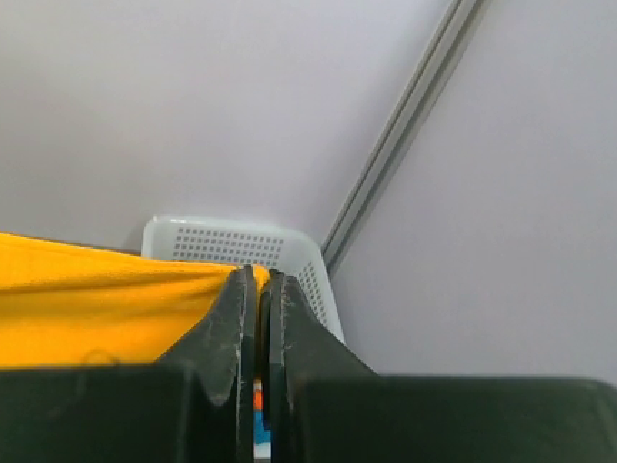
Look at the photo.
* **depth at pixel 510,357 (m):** 0.515
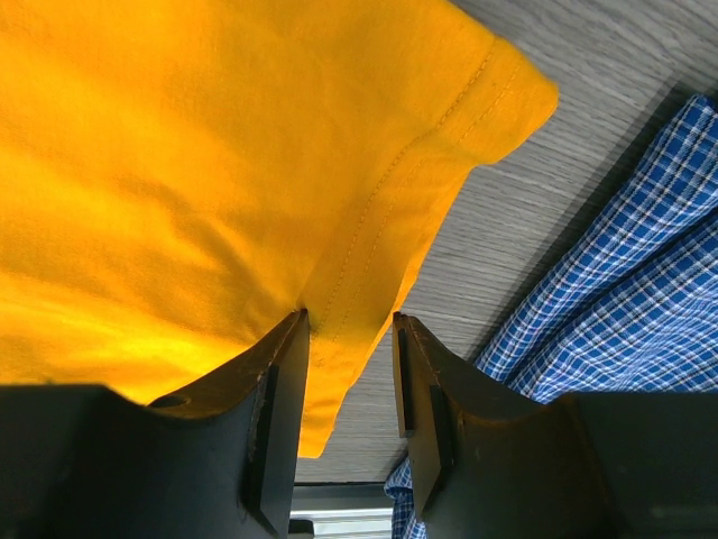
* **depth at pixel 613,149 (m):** 0.154
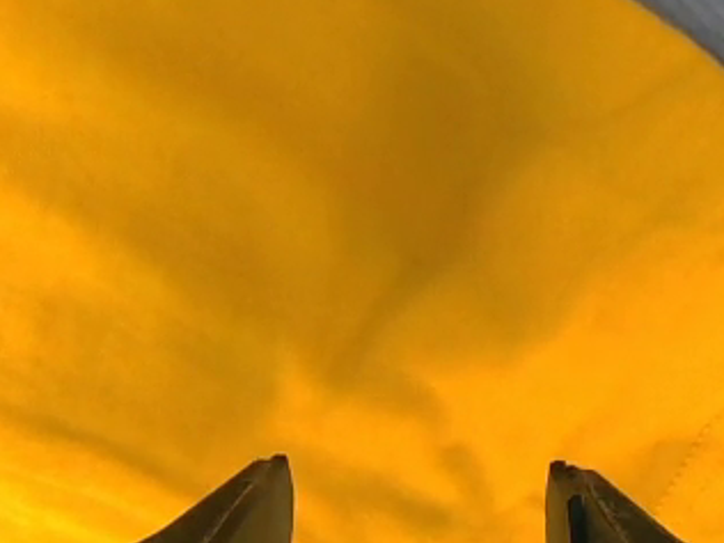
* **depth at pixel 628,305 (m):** 0.163
